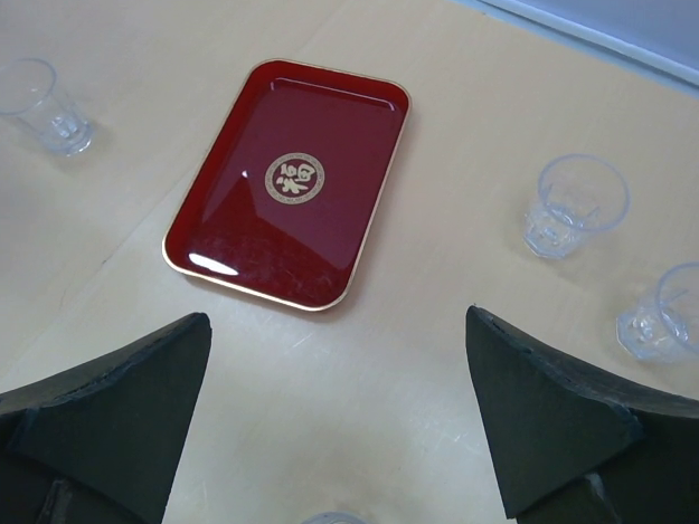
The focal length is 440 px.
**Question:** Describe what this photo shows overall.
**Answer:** A dark red tray with a gold rim and a round gold emblem lies on a pale tabletop. Clear glasses stand around it, some cut off by the edge of the picture. Two dark gripper fingers reach in from the bottom corners.

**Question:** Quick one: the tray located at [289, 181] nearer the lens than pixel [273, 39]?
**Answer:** yes

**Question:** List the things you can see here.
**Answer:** A red and gold tray, several clear glasses, a pale tabletop and two dark gripper fingers.

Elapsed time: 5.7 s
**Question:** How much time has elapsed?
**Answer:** 5.7 s

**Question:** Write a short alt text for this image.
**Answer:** A robot gripper above a pale table with a red tray and clear glasses.

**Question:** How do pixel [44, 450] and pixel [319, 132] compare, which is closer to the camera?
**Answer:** pixel [44, 450]

